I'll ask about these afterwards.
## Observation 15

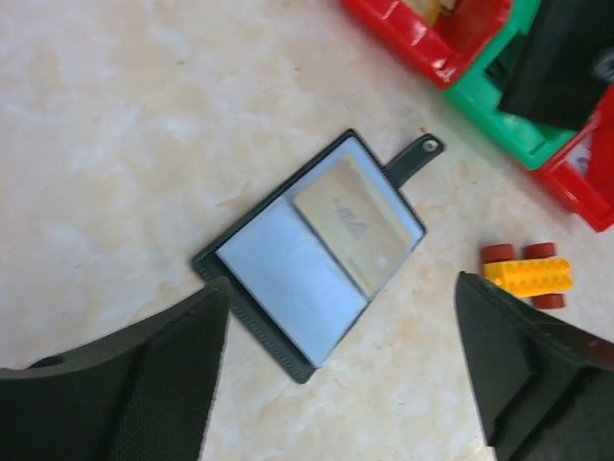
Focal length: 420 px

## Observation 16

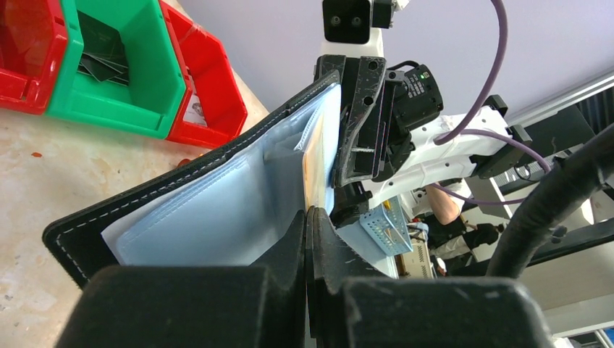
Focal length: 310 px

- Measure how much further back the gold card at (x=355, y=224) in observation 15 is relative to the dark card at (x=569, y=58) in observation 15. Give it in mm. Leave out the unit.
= 84
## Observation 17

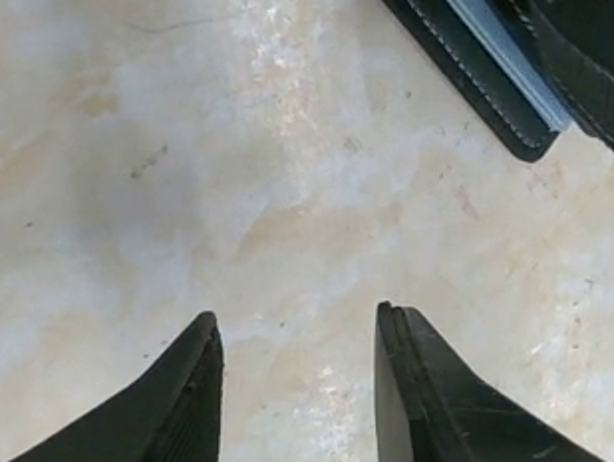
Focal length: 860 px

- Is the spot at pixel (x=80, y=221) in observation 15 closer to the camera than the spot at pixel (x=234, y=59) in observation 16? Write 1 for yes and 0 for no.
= 1
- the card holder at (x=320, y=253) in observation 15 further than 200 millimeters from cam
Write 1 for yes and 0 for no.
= 1
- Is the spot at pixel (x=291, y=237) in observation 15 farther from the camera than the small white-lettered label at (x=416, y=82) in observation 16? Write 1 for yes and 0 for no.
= 0
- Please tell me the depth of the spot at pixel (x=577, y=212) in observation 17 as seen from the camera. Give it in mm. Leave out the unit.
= 226
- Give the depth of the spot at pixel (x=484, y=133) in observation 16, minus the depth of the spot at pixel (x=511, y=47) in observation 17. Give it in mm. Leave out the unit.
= 264
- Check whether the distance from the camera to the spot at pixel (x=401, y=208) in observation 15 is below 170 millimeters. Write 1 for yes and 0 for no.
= 0
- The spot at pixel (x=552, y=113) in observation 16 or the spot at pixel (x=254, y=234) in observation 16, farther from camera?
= spot at pixel (x=552, y=113) in observation 16
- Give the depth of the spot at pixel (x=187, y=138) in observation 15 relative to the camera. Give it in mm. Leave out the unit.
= 261
